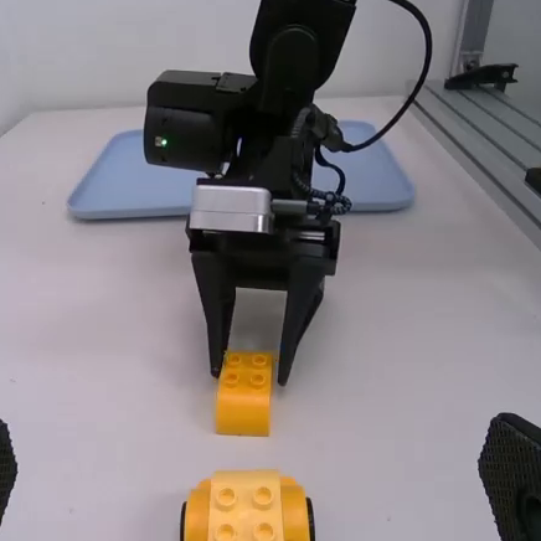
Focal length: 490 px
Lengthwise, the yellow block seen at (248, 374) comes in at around 51 millimeters.
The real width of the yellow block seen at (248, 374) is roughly 32 millimeters.
